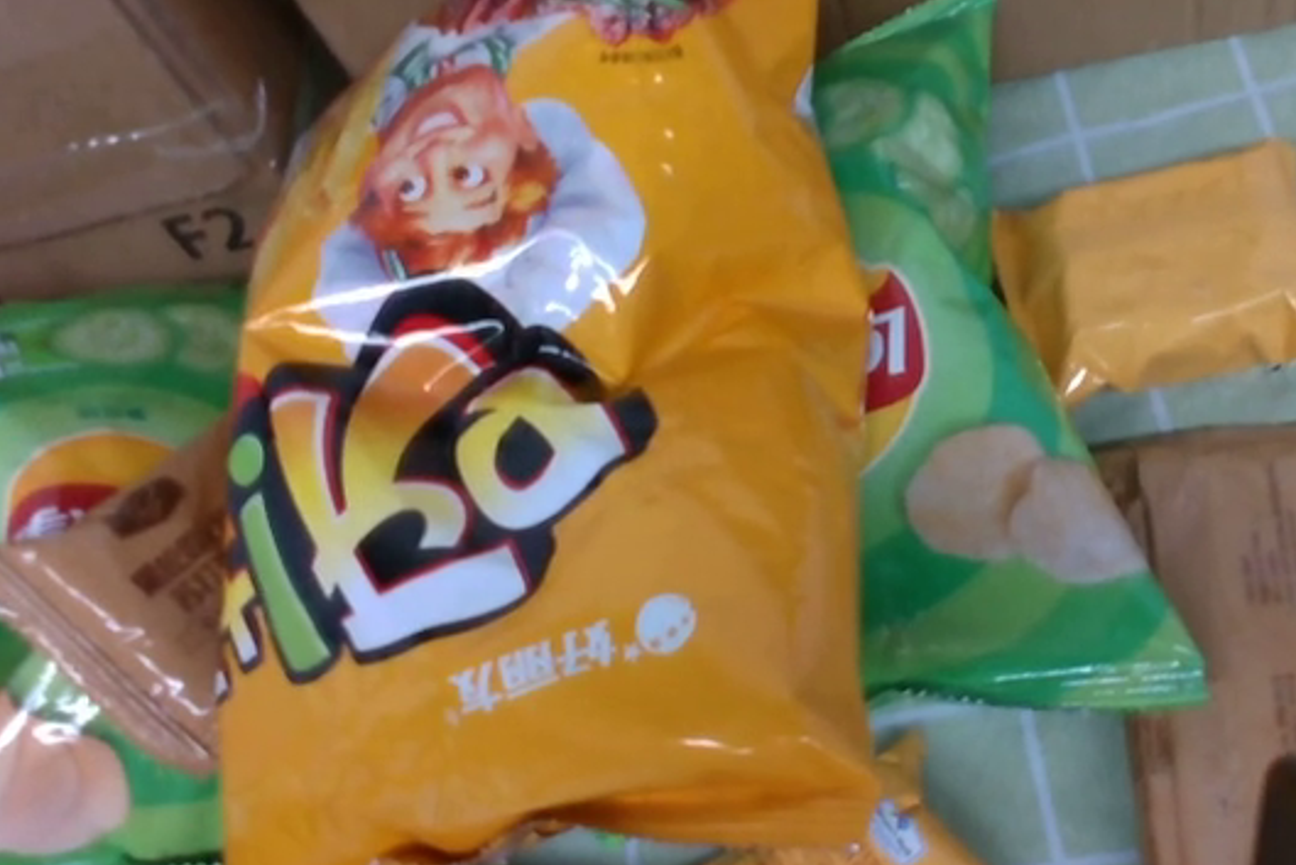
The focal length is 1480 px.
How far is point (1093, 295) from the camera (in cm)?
36.5
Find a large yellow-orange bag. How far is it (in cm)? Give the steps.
Location: (545, 459)
Endpoints: (239, 415), (859, 403)
Size in pixels = √((859 − 239)² + (415 − 403)²) = 620 px
Actual size ≈ 12.1 cm
Distance from the camera = focal length × actual size / size in pixels = 1480 × 12.1 / 620 = 28.9 cm
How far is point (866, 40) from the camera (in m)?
0.399
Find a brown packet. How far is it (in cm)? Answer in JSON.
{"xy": [1243, 515], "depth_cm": 33.6}
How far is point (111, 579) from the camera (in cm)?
28.9
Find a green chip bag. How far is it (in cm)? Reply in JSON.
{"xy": [1013, 594], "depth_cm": 31.3}
